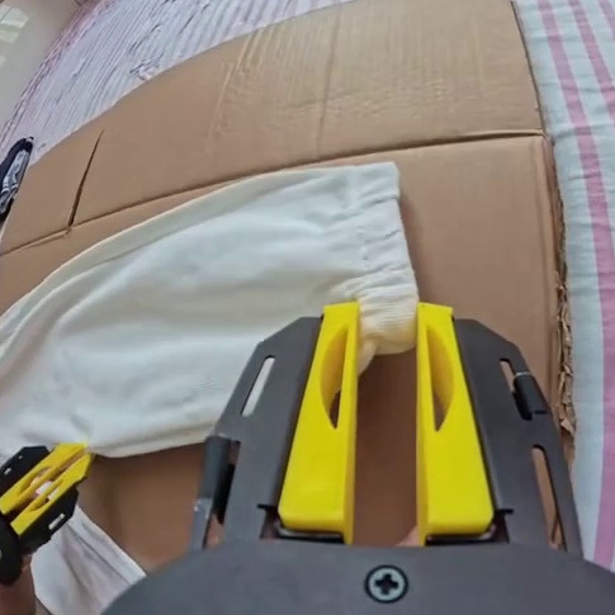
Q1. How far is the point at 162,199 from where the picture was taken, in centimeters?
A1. Approximately 42.7 centimeters.

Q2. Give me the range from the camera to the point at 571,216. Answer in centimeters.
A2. 22.0 centimeters or so.

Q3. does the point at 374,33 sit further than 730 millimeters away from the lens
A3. No

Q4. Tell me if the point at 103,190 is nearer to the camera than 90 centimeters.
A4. Yes

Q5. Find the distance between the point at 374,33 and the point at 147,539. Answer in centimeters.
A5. That's roughly 62.9 centimeters.

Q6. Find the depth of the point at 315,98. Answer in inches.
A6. The camera is 13.7 inches from the point at 315,98.

